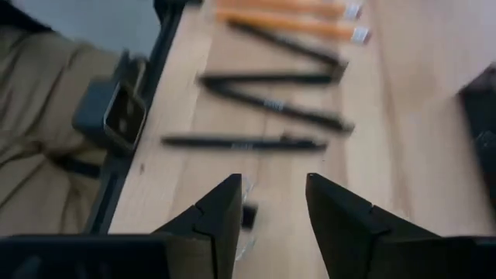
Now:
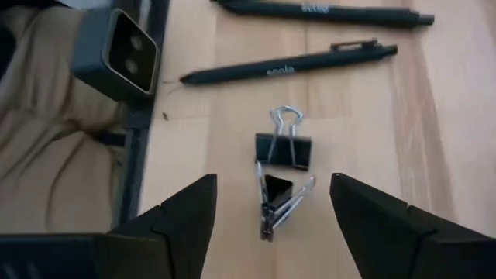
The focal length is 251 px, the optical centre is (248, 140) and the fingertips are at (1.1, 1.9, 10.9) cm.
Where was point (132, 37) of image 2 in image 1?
[128, 103]
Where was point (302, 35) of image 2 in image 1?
[262, 120]
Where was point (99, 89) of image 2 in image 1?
[91, 140]
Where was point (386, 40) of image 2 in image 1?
[321, 137]
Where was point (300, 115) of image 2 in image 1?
[251, 184]
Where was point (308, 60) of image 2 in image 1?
[263, 141]
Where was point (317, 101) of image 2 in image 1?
[265, 175]
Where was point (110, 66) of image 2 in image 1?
[107, 124]
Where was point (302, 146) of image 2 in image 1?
[249, 211]
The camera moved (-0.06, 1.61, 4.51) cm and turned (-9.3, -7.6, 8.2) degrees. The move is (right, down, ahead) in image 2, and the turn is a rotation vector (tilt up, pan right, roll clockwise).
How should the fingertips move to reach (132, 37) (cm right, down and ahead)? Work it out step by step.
Same point in image 1: (128, 103)
Lens distortion: small
With the camera's turn undone = (128, 103) rotated by (9.3, 7.6, -8.2) degrees = (157, 78)
Disparity in y = 78 - 37 = 41 px
Pixels from centre = 78 - 140 = -62 px
Depth = (focal length * move down - pixels from centre * move ahead) / disparity = (251 * 1.61 - (-62) * 4.51) / 41 = (404.11 - (-279.62)) / 41 = 683.73 / 41 = 16.7 cm
Right of the camera = (x - centre x) * depth / focal length = (132 - 248) * 16.7 / 251 = -7.7 cm
Down from the camera = (y - centre y) * depth / focal length = (37 - 140) * 16.7 / 251 = -6.9 cm
Offset = (right, down, depth) - fingertips = (-7.7, -6.9, 16.7) - (1.1, 1.9, 10.9) = (-8.8, -8.8, 5.8) cm
Between the fingers? no
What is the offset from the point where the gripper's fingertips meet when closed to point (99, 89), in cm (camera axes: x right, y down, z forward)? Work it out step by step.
Same point in image 1: (91, 140)
Lens distortion: small
With the camera's turn undone = (91, 140) rotated by (9.3, 7.6, -8.2) degrees = (132, 119)
Disparity in x = 132 - 99 = 33 px
Pixels from centre = 132 - 248 = -116 px
Depth = (focal length * move right - pixels from centre * move ahead) / disparity = (251 * (-0.06) - (-116) * 4.51) / 33 = (-15.06 - (-523.16)) / 33 = 508.1 / 33 = 15.4 cm
Right of the camera: about -9.3 cm
Down from the camera: about -3.2 cm
Offset = (right, down, depth) - fingertips = (-9.3, -3.2, 15.4) - (1.1, 1.9, 10.9) = (-10.4, -5.1, 4.5) cm
Between the fingers? no
